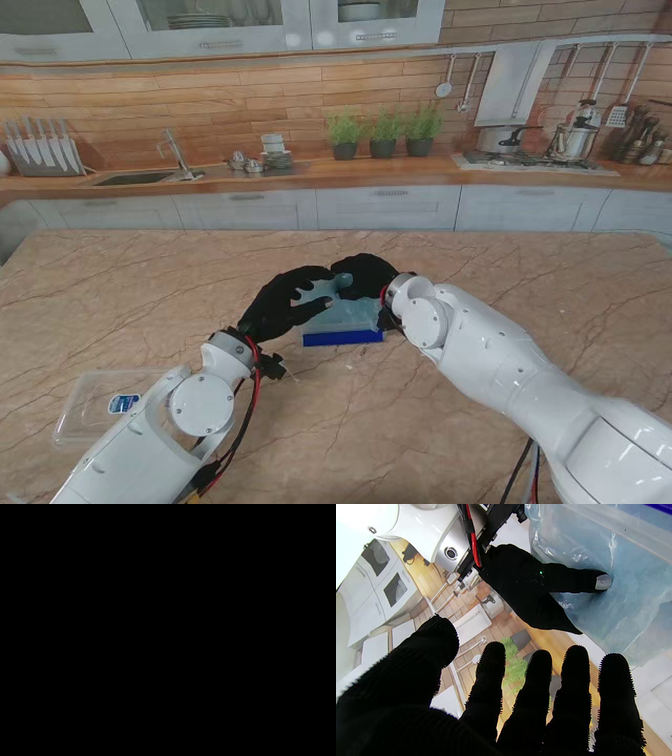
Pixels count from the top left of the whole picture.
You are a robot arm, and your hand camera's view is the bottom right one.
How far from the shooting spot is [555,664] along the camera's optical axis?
18.42 inches

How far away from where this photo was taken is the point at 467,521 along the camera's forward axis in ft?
0.556

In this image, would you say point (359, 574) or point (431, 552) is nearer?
point (431, 552)

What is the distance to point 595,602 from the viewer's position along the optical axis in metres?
0.198

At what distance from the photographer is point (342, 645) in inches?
35.88

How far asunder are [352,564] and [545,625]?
1.255 meters

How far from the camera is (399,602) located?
0.872m

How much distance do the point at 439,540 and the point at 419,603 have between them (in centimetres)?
70.1

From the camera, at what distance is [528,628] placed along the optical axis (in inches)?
21.94

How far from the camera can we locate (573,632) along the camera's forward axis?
0.724ft

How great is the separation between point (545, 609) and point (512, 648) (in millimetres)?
342

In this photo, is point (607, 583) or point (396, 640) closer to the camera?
point (607, 583)

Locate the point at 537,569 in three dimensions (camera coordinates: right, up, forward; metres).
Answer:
(0.032, 0.057, 0.183)

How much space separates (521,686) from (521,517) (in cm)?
37.9

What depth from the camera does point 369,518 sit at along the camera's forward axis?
17.8cm

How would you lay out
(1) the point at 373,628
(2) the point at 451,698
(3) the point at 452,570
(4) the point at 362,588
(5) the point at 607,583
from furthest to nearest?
(4) the point at 362,588, (1) the point at 373,628, (2) the point at 451,698, (3) the point at 452,570, (5) the point at 607,583

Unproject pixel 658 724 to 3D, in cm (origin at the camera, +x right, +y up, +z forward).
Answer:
(29.4, -18.1, 33.4)
